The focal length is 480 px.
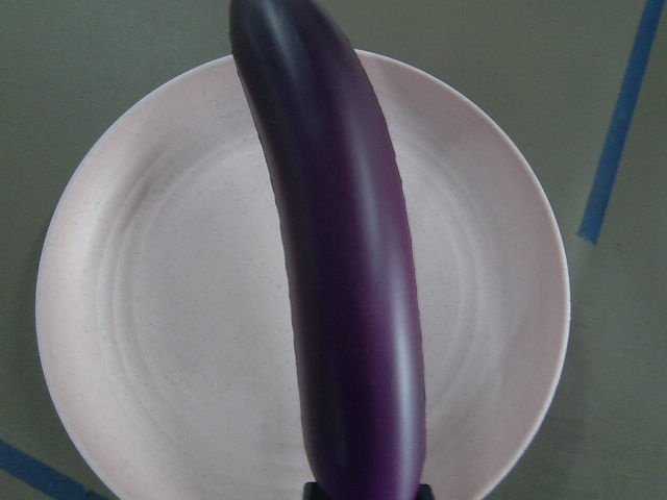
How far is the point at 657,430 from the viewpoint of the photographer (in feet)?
0.706

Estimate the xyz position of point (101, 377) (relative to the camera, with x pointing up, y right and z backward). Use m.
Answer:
(-0.053, -0.099, -0.207)

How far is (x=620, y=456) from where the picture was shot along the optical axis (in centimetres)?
21.2

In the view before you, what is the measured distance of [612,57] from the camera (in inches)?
10.95

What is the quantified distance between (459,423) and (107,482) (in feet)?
0.464

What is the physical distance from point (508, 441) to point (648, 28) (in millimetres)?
254

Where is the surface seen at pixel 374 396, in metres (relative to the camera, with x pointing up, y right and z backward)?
(-0.027, 0.008, -0.092)

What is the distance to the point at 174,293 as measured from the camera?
0.746ft

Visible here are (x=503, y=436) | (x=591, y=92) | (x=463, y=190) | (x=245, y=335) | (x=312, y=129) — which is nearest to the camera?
(x=312, y=129)

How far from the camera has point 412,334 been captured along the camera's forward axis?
0.312 feet

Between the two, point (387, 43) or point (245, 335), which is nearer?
point (245, 335)

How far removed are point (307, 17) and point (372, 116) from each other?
0.074 ft

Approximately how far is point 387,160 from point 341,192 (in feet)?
0.040

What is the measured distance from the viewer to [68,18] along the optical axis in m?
0.289

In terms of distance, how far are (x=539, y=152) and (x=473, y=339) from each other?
11.0 cm

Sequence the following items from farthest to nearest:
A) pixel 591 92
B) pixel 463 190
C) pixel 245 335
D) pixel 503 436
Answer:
pixel 591 92 → pixel 463 190 → pixel 245 335 → pixel 503 436

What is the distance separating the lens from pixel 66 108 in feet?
0.884

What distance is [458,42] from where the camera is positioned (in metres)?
0.282

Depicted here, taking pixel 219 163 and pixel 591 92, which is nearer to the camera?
pixel 219 163

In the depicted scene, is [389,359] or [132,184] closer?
[389,359]

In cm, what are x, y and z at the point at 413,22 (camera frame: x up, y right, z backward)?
(13.6, 4.7, -28.7)

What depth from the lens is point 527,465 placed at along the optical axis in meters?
0.211

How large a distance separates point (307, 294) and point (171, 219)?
0.166 metres
